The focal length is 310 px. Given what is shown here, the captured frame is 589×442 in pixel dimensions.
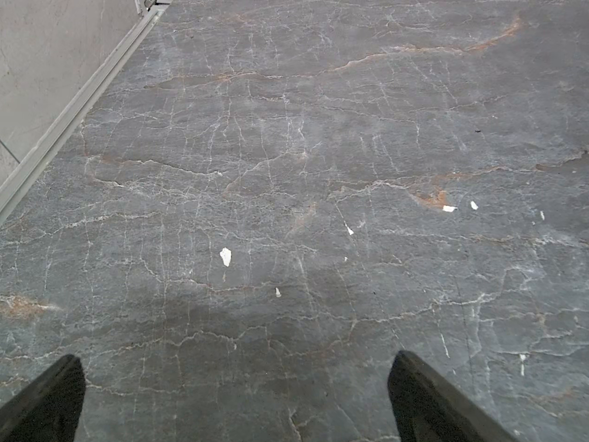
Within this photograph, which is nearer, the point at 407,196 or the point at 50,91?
the point at 407,196

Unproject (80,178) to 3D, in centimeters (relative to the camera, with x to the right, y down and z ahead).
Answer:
(-14.8, -2.7, 19.2)

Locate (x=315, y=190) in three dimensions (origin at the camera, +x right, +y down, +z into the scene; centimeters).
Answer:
(1.1, -1.9, 20.0)

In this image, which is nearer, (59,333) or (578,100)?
(59,333)

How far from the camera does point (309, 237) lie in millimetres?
183

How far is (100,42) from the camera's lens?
0.326 meters

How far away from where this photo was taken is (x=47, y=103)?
0.271 meters

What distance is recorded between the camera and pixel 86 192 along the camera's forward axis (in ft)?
0.614

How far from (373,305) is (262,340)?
5.7 centimetres

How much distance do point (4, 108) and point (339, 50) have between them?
29.9cm

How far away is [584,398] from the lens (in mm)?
155

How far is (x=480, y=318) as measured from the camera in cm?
16.8

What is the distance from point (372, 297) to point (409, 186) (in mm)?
73

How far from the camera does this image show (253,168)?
20.6 cm

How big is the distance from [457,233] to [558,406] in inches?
2.97

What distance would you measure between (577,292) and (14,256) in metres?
0.298

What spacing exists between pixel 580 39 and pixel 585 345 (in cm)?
24.8

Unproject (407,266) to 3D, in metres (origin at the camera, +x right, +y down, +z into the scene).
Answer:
(0.056, 0.021, 0.178)

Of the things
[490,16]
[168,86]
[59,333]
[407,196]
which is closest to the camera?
[59,333]

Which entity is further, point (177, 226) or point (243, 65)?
point (243, 65)

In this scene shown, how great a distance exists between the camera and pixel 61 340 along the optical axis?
14.3 centimetres

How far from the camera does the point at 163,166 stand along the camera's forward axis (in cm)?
20.2

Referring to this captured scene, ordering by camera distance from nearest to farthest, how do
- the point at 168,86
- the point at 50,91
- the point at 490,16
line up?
the point at 168,86, the point at 50,91, the point at 490,16
